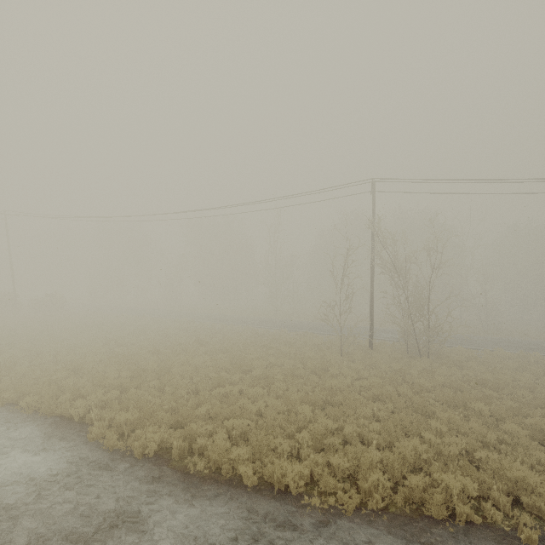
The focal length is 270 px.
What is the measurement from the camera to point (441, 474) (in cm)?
655

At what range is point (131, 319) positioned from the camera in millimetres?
29656

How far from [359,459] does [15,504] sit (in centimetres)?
816

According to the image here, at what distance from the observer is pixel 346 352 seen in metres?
18.2

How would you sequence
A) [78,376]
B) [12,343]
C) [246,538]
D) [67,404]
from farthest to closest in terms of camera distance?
[12,343] → [78,376] → [67,404] → [246,538]

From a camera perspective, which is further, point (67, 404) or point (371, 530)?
point (67, 404)

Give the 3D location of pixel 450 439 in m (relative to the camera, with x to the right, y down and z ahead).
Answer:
(5.22, 4.90, 7.98)

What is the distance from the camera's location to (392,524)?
573cm

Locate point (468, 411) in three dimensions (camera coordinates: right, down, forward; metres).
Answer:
(7.39, 5.25, 10.27)

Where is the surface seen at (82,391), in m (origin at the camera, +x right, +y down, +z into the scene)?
(-7.33, 4.58, 10.50)

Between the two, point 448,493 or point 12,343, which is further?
point 12,343

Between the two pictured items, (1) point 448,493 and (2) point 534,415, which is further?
(2) point 534,415

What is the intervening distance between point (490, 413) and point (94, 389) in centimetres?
1593

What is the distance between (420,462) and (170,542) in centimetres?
650

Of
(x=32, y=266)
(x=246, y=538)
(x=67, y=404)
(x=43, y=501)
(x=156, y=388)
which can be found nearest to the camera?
(x=246, y=538)

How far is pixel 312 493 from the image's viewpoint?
649cm

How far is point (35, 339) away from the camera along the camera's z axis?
1995cm

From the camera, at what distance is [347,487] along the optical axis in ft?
21.8

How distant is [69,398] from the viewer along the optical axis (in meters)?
10.6
